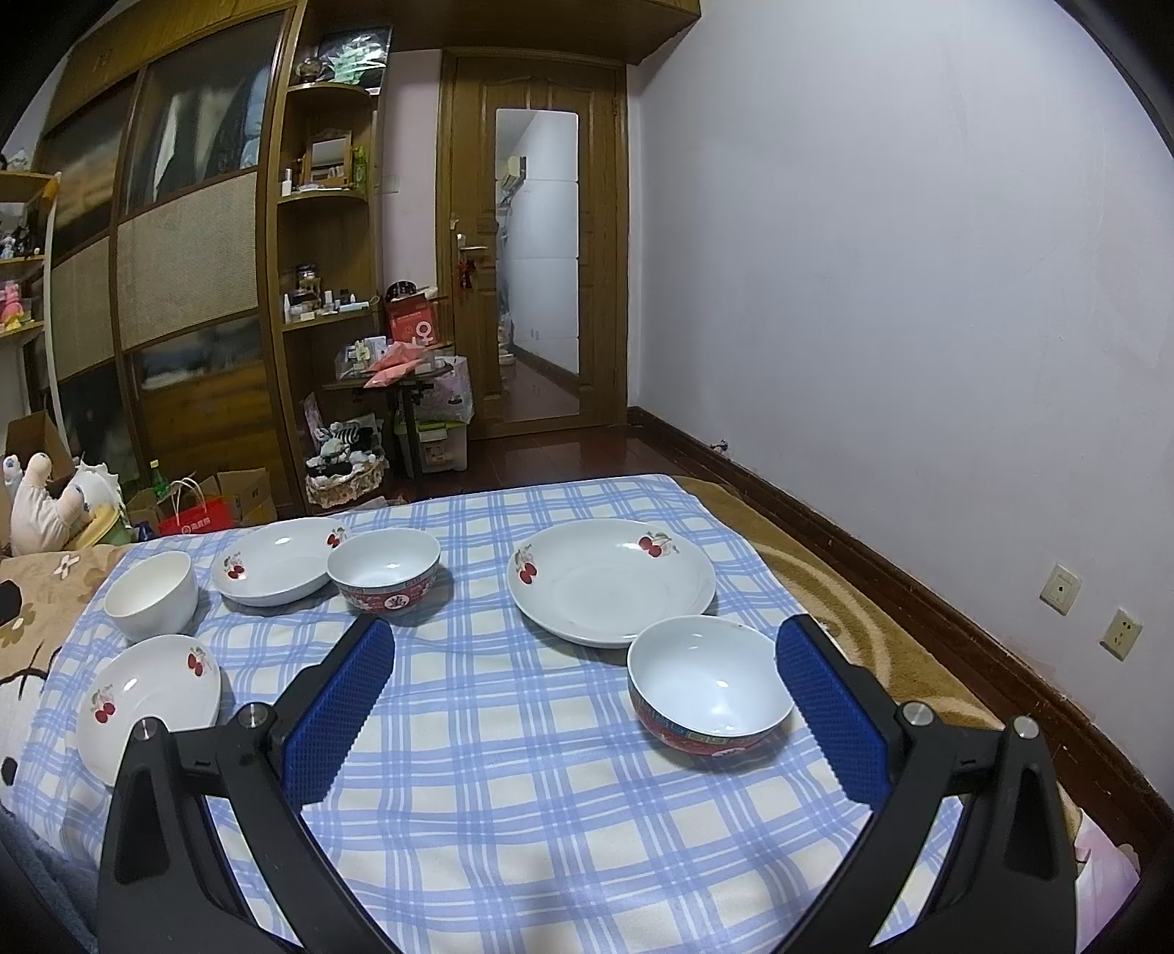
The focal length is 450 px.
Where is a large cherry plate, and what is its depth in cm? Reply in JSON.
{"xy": [611, 580], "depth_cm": 42.6}
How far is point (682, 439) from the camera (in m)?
1.97
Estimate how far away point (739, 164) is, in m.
1.22
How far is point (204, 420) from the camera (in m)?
1.18
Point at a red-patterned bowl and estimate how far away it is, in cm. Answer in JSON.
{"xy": [709, 692], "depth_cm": 29.5}
